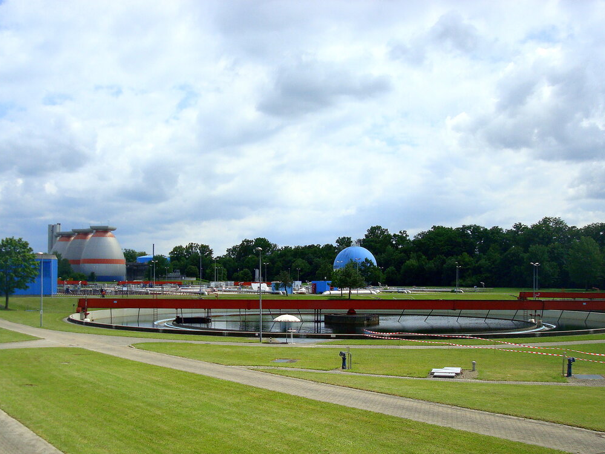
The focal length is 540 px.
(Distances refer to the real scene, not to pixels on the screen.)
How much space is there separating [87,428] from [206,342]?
21242 mm

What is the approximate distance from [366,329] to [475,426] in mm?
35597

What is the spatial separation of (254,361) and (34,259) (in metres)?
52.2

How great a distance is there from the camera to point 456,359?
88.9ft

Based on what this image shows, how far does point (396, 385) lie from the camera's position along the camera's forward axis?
19.3 m

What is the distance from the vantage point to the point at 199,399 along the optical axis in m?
16.4

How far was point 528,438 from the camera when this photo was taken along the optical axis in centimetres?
1263

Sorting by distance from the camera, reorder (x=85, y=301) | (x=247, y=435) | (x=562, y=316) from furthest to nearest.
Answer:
(x=562, y=316), (x=85, y=301), (x=247, y=435)

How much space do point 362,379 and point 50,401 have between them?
11.0 meters

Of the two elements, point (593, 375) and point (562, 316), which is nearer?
point (593, 375)

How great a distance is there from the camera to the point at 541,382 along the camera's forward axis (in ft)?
69.2

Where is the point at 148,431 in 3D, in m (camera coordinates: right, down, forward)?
(-3.78, 5.01, 13.09)

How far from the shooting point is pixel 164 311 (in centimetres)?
7470

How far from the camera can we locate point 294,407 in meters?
15.5

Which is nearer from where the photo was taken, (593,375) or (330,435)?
(330,435)

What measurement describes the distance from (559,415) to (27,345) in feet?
91.8

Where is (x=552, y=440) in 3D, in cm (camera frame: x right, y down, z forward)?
(576, 493, 1242)

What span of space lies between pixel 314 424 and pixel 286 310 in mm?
54413

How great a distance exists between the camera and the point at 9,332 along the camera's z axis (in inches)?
1488

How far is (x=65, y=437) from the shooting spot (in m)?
12.6

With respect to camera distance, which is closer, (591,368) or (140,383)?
(140,383)

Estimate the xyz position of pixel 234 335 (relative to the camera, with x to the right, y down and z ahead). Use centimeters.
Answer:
(-497, 790, 3906)

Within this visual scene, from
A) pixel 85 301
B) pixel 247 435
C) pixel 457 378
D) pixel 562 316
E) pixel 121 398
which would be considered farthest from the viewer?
pixel 562 316
